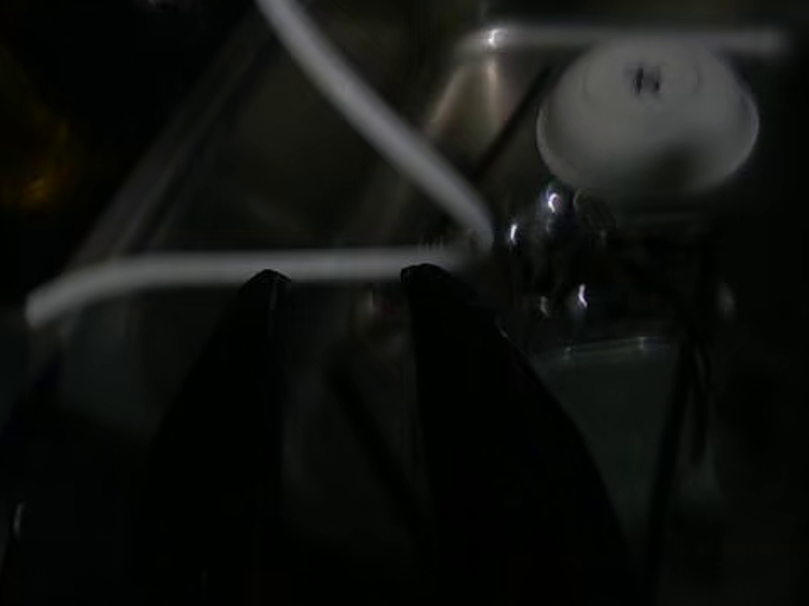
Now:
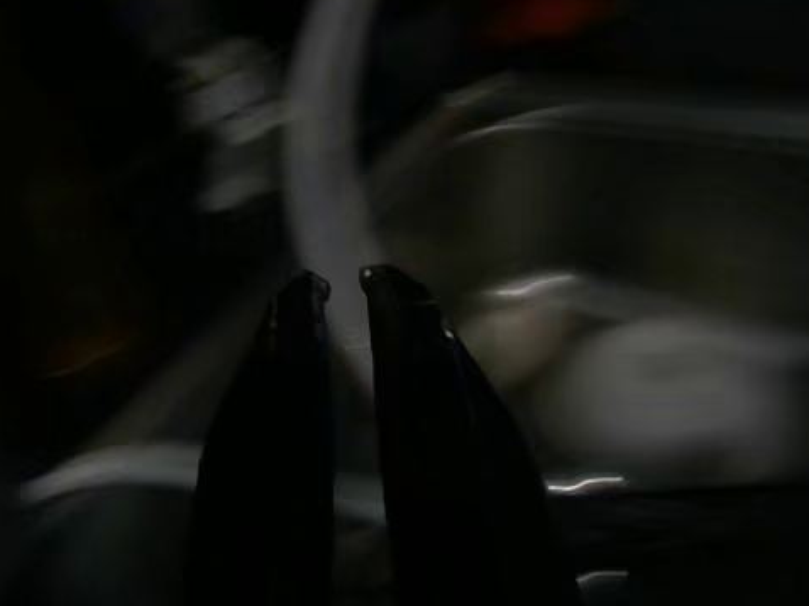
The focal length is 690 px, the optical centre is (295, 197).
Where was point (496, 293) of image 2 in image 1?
[461, 50]
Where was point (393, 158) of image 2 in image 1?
out of view
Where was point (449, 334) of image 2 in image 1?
on the gripper
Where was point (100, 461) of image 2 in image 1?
[88, 275]
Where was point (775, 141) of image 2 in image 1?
out of view
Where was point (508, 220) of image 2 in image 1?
out of view
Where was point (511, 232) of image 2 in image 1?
out of view
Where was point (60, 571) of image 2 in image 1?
[74, 380]
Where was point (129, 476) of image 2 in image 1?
[121, 283]
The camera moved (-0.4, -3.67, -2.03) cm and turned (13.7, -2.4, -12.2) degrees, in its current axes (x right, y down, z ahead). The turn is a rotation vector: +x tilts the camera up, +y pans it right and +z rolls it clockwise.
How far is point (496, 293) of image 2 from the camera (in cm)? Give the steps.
In image 1: (461, 50)
Lens distortion: small
With the camera's turn undone = (461, 50) rotated by (-13.7, 2.4, 12.2) degrees = (499, 256)
Shift in y = 256 - 293 = -37 px
Pixels from centre = 256 - 197 = 59 px
Depth = (focal length * move down - pixels from centre * move ahead) / shift = (690 * (-3.67) - 59 * (-2.03)) / (-37) = (-2532.3 - (-119.77)) / (-37) = -2412.53 / (-37) = 65.2 cm
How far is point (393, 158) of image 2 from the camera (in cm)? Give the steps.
In image 1: out of view, so can't triangulate
Estimated depth ≈ 55.1 cm
